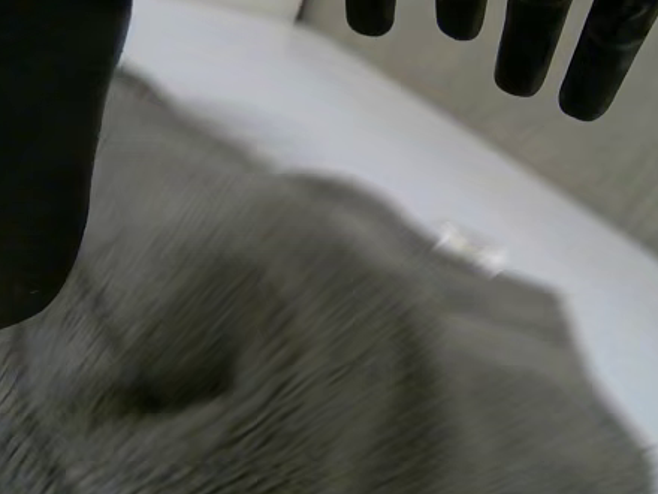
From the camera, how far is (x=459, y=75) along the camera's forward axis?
2.346 ft

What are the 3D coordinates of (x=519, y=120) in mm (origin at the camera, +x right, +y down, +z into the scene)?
(219, -145, 667)

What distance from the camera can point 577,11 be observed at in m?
0.60

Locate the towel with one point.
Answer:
[322,410]

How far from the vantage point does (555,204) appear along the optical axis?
602 millimetres

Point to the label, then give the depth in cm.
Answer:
(470,246), 44.9 cm

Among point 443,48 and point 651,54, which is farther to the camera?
point 443,48

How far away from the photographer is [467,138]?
0.69 metres

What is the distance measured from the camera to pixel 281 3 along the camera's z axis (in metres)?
0.84

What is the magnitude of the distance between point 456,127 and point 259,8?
13.19 inches

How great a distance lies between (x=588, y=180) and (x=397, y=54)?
1.010ft

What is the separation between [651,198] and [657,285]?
0.344 feet

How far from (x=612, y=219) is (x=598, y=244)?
7.4 centimetres

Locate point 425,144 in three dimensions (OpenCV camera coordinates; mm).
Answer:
(102, -108, 617)

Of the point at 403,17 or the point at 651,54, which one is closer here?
the point at 651,54

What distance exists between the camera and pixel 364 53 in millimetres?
818

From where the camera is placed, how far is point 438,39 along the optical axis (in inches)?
28.72

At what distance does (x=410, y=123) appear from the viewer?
0.66 metres

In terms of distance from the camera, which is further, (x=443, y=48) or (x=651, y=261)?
(x=443, y=48)
